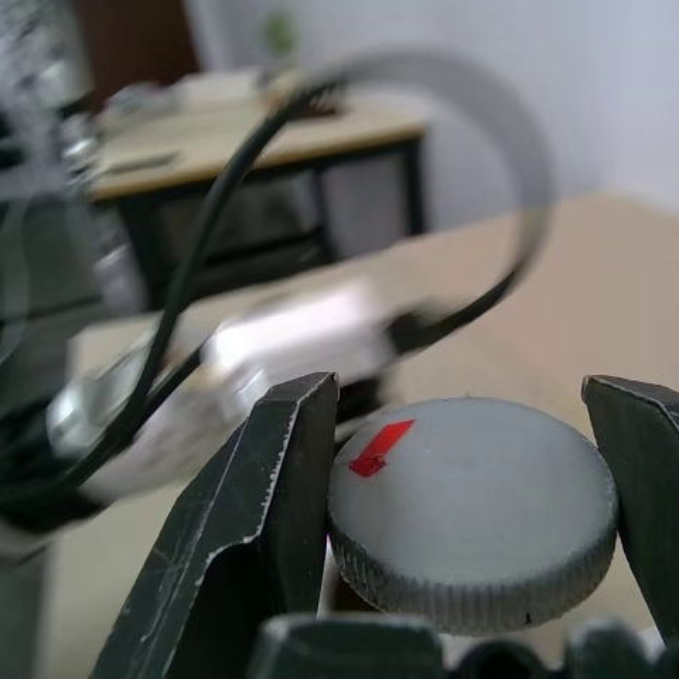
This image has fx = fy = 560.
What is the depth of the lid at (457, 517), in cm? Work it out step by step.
Actual span ≈ 4.3 cm
Endpoints: (328, 517), (617, 517)
Span in pixels = 617 − 328 = 289 px
Distance from the camera = focal length × actual span ÷ span in pixels = 560 × 4.3 ÷ 289 = 8.3 cm
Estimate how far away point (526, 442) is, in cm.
9.9
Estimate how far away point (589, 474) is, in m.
0.09
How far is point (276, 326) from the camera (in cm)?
14.9
